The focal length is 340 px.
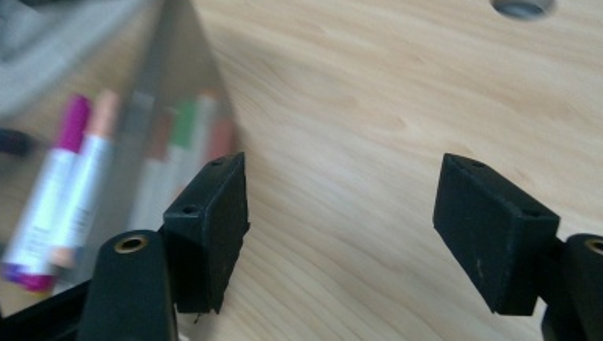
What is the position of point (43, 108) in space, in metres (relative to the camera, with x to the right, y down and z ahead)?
(-0.250, -0.060, 0.331)

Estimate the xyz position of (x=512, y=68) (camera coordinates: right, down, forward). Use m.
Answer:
(0.161, -0.078, 0.253)

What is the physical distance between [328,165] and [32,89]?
1.054 feet

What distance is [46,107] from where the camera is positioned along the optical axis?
0.332 meters

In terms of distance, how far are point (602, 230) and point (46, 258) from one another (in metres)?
0.327

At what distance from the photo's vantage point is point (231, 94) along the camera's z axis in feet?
0.963

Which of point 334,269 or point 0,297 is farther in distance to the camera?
point 0,297

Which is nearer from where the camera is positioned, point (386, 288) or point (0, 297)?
point (386, 288)

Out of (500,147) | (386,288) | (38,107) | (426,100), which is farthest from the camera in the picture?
(38,107)

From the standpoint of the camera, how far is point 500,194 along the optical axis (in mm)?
75

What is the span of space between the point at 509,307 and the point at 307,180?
172 millimetres

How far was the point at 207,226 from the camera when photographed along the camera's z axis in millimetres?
70

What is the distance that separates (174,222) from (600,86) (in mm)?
294

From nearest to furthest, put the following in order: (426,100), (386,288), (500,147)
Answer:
(386,288), (500,147), (426,100)

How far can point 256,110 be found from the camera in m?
0.279

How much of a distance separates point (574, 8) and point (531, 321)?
0.254m

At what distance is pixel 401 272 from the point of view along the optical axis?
7.84 inches

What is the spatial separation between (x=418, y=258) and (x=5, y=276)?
285mm

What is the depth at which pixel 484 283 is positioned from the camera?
0.079 metres

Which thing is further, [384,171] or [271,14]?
[271,14]

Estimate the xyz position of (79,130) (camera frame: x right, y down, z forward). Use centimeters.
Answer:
(-16.4, -3.0, 25.3)

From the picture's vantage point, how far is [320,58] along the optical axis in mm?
295

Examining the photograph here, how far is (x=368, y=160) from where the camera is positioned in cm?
23.8
